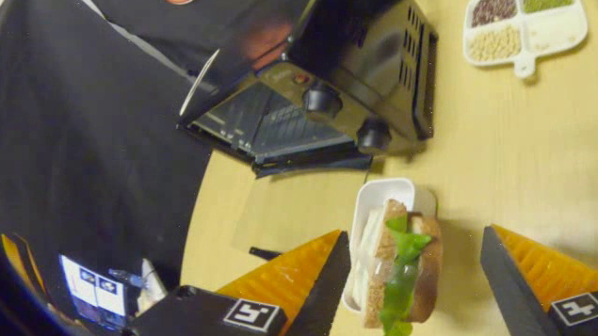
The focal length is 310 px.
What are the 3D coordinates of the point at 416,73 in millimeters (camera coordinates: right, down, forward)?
(132, -122, 312)

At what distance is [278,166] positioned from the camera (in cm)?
51.4

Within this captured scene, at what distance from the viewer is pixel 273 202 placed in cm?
54.3

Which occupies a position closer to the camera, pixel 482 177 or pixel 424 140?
pixel 482 177

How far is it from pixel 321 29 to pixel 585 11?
30.2 cm

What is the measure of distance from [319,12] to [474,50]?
18.8 centimetres

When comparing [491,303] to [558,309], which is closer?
[558,309]

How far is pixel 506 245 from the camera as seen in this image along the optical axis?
0.107 metres

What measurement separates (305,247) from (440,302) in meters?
0.175

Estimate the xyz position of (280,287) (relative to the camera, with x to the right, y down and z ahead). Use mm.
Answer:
(-10, 51, 106)

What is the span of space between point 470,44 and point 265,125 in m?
0.389

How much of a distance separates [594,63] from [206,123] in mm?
560

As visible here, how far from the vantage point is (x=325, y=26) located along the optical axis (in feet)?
0.797

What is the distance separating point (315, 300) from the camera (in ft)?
0.325

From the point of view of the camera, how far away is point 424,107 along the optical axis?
1.066 ft

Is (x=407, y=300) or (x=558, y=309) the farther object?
(x=407, y=300)

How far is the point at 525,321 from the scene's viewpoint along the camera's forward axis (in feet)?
0.219

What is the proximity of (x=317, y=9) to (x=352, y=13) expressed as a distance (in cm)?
4.7

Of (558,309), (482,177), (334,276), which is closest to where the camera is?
(558,309)

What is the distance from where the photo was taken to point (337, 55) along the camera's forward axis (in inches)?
9.70

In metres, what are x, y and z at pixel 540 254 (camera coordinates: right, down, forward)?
(0.092, 0.047, 0.092)

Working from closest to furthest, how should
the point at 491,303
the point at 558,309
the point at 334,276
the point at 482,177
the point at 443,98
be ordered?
the point at 558,309 → the point at 334,276 → the point at 491,303 → the point at 482,177 → the point at 443,98

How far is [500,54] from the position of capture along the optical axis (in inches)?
9.68
